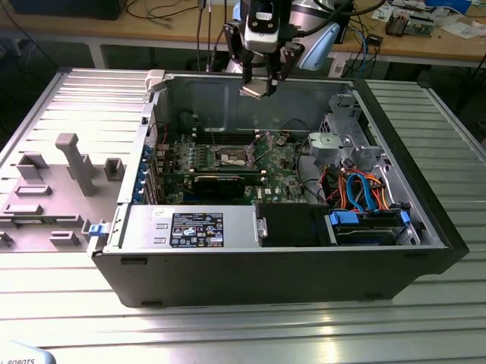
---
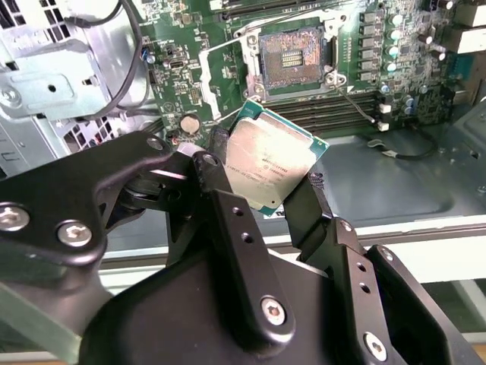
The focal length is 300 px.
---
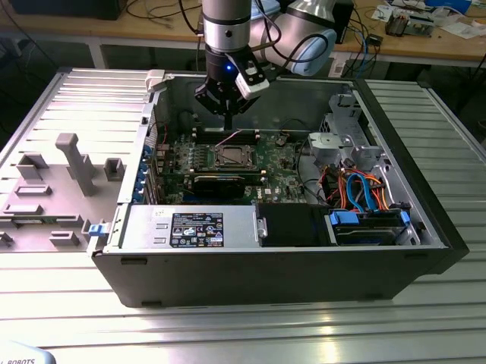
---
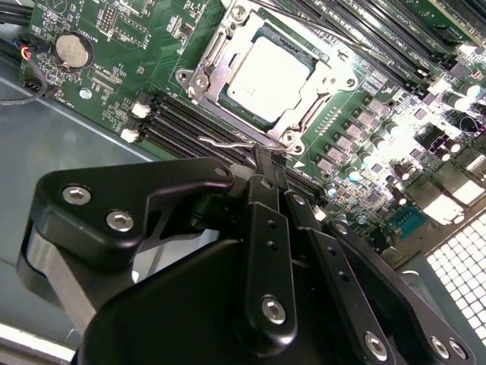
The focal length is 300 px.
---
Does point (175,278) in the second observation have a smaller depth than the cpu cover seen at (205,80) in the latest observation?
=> Yes.
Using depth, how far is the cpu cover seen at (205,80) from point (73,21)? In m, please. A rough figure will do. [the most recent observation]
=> 0.09 m.
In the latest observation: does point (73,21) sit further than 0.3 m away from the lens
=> No.
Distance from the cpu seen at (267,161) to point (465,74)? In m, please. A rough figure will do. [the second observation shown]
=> 0.25 m.
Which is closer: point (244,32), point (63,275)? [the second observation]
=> Point (63,275).
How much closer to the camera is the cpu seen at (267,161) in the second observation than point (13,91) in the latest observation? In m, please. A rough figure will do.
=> 0.05 m.
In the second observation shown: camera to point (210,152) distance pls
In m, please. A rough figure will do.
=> 0.13 m.
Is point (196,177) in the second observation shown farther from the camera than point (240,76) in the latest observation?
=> No.
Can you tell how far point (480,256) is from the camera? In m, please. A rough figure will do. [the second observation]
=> 0.22 m.
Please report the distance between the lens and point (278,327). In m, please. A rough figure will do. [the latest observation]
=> 0.06 m.
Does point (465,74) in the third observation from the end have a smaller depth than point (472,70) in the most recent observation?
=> No.
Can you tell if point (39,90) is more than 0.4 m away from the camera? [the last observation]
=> No.
